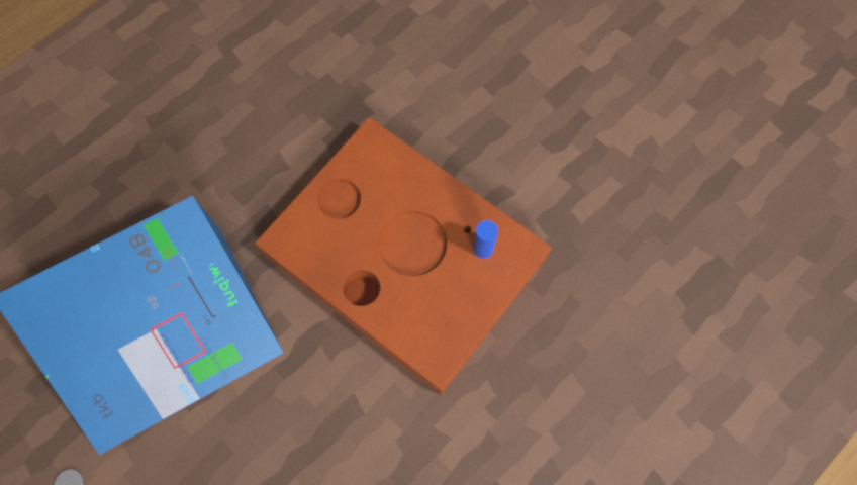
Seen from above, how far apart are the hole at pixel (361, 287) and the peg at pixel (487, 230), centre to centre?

9.8 cm.

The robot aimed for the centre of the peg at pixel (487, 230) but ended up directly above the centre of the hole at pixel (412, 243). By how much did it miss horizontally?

5.5 cm.

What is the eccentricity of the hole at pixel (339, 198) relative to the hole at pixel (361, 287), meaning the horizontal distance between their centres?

7.6 cm.

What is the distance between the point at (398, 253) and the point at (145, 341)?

20.0 cm.

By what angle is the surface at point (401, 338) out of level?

0 degrees.

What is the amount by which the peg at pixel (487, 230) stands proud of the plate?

4.1 cm.

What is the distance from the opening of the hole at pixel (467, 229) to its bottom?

1.2 cm.

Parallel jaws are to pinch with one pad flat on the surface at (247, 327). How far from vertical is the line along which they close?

31 degrees.

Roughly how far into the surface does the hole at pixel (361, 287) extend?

2.2 cm.

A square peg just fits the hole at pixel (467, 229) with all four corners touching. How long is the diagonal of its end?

0.7 cm.

